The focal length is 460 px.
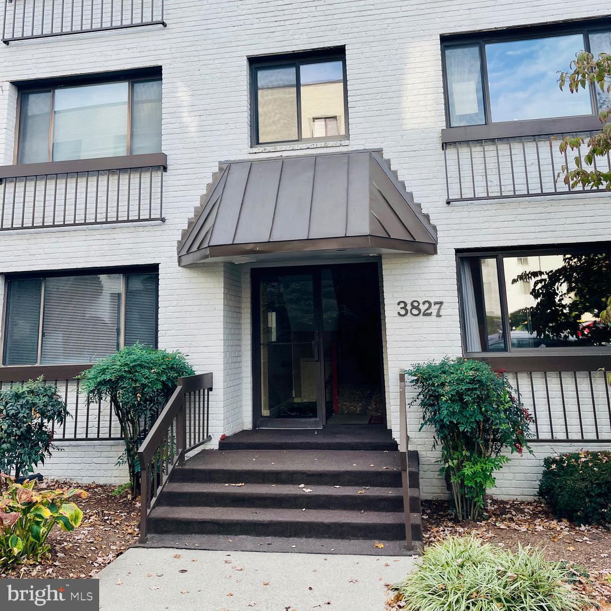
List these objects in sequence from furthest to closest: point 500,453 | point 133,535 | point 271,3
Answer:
1. point 271,3
2. point 500,453
3. point 133,535

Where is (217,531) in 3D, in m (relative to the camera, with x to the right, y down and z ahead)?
(-0.88, 2.26, 4.55)

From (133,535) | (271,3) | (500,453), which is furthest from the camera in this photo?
(271,3)

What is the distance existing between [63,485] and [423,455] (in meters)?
4.88

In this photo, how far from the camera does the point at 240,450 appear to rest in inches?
235

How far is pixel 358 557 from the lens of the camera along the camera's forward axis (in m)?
4.07

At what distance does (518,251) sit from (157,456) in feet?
16.9

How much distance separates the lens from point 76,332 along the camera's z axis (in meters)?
6.72

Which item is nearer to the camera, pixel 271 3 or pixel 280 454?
pixel 280 454

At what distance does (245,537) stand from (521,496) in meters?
3.42

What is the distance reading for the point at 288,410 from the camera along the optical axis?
6.88 m

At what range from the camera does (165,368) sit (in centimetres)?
554

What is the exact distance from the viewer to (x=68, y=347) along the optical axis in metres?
6.70

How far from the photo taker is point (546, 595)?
10.2 feet

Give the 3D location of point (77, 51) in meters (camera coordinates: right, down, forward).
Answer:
(-3.61, -4.02, 7.19)

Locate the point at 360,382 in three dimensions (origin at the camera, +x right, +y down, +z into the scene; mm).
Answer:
(834, 1164, 6910)

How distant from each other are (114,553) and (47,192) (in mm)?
5310

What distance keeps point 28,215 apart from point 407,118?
5785mm

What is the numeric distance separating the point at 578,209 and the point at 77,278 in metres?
7.05

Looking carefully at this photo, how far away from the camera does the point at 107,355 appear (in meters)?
6.60

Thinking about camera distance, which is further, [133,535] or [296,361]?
[296,361]

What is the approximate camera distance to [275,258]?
643 centimetres

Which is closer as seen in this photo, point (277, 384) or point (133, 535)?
point (133, 535)
